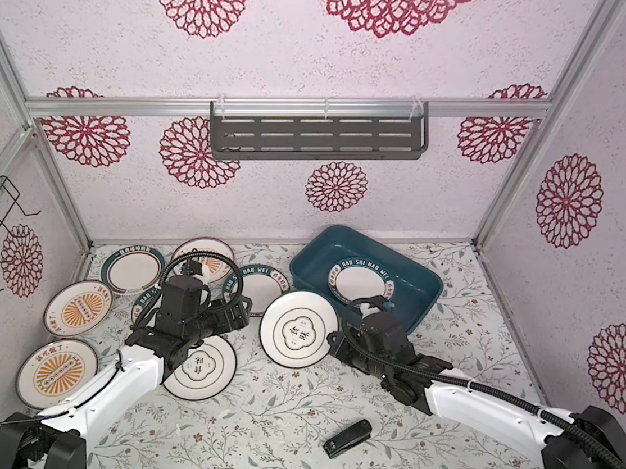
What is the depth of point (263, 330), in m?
0.93
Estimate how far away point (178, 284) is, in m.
0.67
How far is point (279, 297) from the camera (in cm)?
95.3
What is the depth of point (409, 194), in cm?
117.4
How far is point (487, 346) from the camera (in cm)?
102.2
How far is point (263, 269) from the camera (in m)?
1.17
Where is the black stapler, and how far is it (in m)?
(364, 427), 0.849 m
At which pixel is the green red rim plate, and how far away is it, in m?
(128, 270), 1.170 m
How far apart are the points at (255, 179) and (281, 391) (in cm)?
56.1
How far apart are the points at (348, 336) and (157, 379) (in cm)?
36.1
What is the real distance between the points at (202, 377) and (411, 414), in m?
0.47
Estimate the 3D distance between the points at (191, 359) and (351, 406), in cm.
38.4
